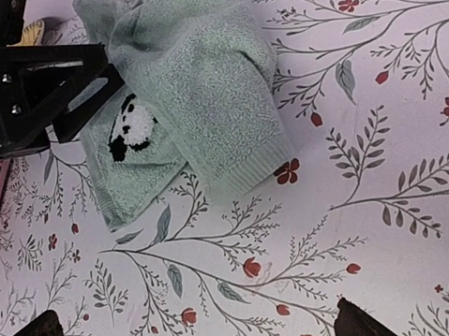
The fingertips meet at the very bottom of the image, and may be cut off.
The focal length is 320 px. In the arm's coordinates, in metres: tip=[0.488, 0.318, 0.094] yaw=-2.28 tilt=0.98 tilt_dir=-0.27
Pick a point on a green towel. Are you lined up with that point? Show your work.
Green towel: pixel (188, 51)
Going straight down, the gripper lands at: (282, 311)
Gap right in the picture ≈ -0.024 m
Gap up in the picture ≈ 0.156 m
Picture right, in the arm's axes = (cos(yaw), sin(yaw)) = (cos(-2.28), sin(-2.28)) = (-0.651, -0.759)
Picture up, in the arm's axes = (-sin(yaw), cos(yaw)) = (0.759, -0.651)
Move = gap right · picture right + gap up · picture up = -0.024 · (-0.651, -0.759) + 0.156 · (0.759, -0.651) = (0.134, -0.083) m
New position = tip + move = (0.488, 0.318) + (0.134, -0.083) = (0.622, 0.235) m
Length of the move = √(0.134² + (-0.083)²) = 0.158 m
Lined up (within 0.02 m)? 0.158 ≥ 0.02, so no
